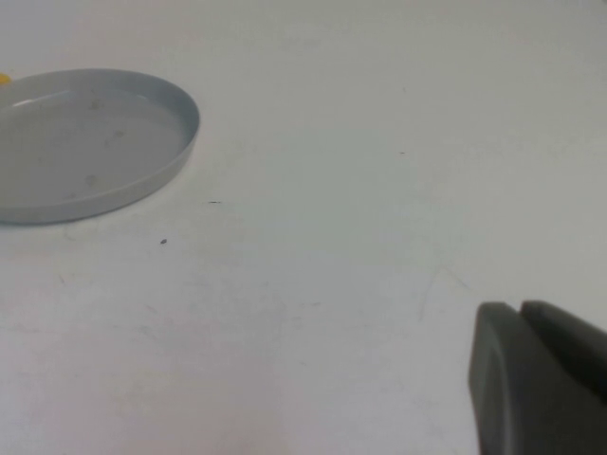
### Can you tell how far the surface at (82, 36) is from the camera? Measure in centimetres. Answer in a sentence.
It's roughly 56.9cm from the lens.

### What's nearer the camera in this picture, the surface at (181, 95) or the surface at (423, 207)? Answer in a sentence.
The surface at (423, 207) is closest.

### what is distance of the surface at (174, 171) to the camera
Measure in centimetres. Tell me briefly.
Looks like 39.9cm.

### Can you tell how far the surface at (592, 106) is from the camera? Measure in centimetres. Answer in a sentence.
It's roughly 51.6cm from the lens.

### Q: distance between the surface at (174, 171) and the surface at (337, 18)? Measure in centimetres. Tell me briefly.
34.2cm

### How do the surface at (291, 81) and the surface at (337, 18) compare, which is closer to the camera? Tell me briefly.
Going with the surface at (291, 81).

